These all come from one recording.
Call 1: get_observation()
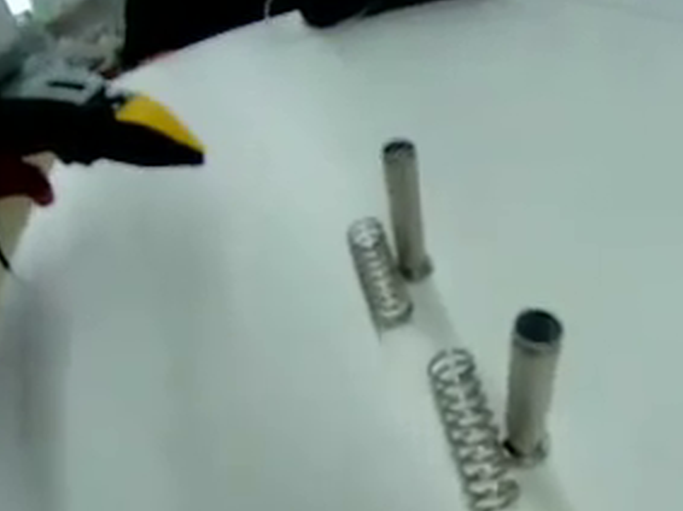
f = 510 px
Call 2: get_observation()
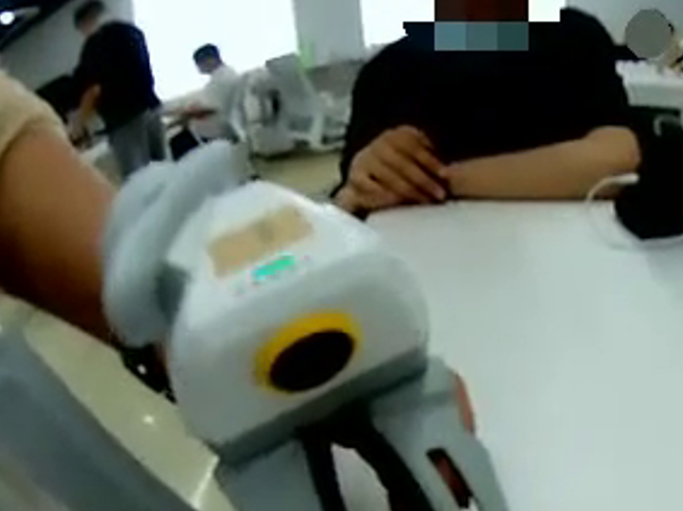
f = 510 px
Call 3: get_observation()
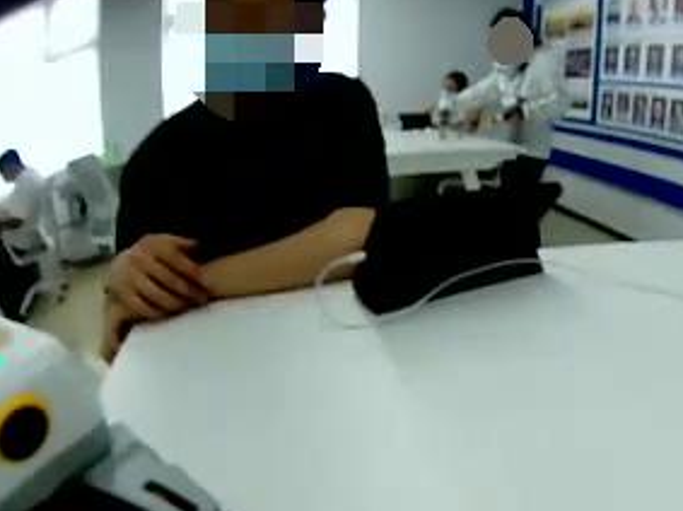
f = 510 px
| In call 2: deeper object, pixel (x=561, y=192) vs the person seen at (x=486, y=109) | the person seen at (x=486, y=109) |
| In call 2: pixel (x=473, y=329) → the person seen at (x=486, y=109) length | 42.9 cm |
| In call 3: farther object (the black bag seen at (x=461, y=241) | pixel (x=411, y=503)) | the black bag seen at (x=461, y=241) |
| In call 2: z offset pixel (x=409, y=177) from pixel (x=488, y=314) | 22.8 cm |
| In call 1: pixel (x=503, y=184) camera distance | 24.4 cm |
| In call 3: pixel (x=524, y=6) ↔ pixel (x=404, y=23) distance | 111.6 cm |
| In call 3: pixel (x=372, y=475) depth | 29.4 cm |
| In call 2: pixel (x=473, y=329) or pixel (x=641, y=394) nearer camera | pixel (x=641, y=394) |
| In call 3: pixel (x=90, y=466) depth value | 18.5 cm |
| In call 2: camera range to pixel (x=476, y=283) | 41.8 cm |
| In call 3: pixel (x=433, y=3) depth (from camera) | 423.6 cm |
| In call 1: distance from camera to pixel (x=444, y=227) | 22.6 cm |
